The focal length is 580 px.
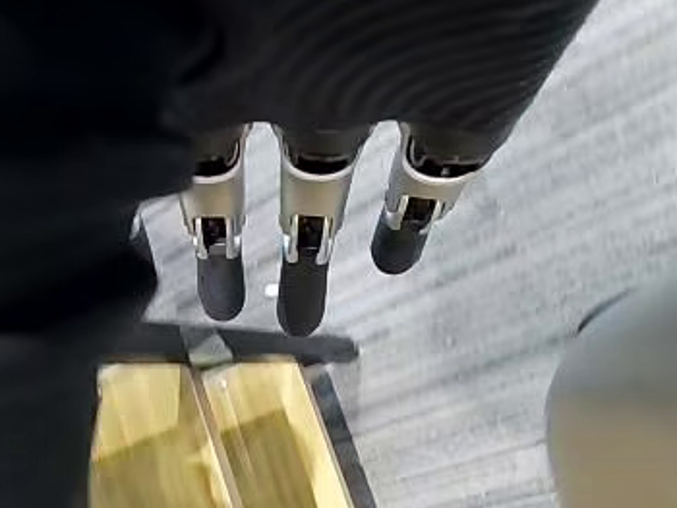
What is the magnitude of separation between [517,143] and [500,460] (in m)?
0.29

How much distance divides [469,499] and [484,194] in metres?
0.29

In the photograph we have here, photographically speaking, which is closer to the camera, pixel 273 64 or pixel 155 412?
pixel 273 64

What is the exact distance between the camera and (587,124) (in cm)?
55.4

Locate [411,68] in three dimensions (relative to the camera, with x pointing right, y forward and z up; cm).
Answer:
(0.8, 7.4, 2.1)

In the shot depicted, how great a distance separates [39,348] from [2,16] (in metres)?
0.03

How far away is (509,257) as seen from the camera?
562mm

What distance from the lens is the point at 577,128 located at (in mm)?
556

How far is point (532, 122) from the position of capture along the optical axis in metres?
0.57

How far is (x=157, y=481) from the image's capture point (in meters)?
0.36

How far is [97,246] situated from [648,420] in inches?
5.00

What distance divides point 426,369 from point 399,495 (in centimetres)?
12.9

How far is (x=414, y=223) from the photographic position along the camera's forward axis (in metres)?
0.15

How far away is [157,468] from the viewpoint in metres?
0.36

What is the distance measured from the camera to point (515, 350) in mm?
546

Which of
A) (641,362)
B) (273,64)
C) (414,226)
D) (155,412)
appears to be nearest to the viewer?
(273,64)

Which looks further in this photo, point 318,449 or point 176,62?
point 318,449

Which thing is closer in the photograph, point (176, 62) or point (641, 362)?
point (176, 62)

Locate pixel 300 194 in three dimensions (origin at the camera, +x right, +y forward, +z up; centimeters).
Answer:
(-0.9, 14.0, 1.4)

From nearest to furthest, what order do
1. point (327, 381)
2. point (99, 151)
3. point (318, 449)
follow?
1. point (99, 151)
2. point (318, 449)
3. point (327, 381)

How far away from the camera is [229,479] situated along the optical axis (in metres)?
0.36

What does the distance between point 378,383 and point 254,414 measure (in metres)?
0.13

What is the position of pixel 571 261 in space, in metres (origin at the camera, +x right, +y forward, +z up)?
(0.198, 0.541, -0.010)
